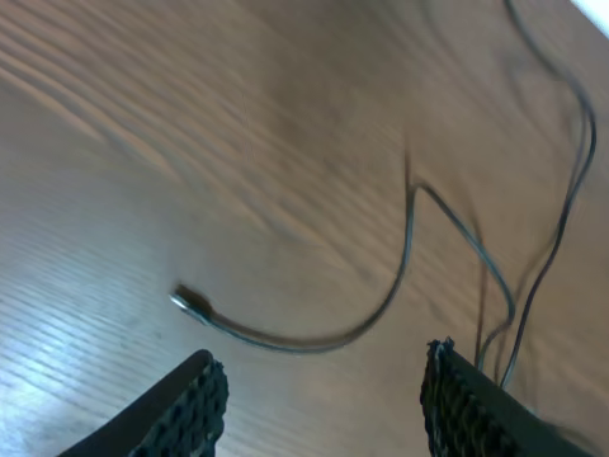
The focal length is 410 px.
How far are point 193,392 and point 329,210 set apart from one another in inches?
10.72

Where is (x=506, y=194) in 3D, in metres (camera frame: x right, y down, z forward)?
(0.199, -0.033, 0.394)

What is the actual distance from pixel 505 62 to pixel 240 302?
1.086 feet

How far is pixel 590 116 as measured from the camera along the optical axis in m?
0.416

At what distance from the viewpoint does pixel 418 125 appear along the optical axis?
1.190ft

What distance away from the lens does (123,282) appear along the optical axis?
309mm

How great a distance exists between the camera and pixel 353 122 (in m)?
0.347

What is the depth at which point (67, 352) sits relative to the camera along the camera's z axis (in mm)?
302

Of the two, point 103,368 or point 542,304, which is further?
point 542,304

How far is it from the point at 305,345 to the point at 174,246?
0.441ft

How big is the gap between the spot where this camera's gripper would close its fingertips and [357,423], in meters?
0.310

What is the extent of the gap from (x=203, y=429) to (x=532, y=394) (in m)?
0.441

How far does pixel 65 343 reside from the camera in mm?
301

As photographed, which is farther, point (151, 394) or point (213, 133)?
point (213, 133)

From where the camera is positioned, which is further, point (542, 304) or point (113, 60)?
point (542, 304)

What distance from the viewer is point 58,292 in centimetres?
29.8

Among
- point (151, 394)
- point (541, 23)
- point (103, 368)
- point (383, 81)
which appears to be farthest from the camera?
point (541, 23)

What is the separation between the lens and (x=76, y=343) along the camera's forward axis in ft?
0.995

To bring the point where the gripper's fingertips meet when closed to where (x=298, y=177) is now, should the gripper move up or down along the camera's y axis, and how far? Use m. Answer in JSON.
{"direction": "up", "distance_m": 0.076}

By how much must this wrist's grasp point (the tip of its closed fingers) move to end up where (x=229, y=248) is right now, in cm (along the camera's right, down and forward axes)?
(-6.3, -1.8, 23.2)

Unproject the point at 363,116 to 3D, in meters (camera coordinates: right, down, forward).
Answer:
(0.051, -0.096, 0.349)

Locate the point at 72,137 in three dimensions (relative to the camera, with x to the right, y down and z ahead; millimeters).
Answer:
(-161, -63, 294)

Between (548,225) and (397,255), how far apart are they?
176mm

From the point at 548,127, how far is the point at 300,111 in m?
0.260

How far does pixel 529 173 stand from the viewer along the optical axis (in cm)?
39.9

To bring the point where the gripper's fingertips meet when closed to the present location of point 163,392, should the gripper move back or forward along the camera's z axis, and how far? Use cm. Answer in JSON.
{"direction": "back", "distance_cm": 2.3}

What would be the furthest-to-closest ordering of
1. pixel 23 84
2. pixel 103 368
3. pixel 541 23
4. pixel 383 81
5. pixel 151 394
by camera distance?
pixel 541 23 → pixel 383 81 → pixel 103 368 → pixel 23 84 → pixel 151 394
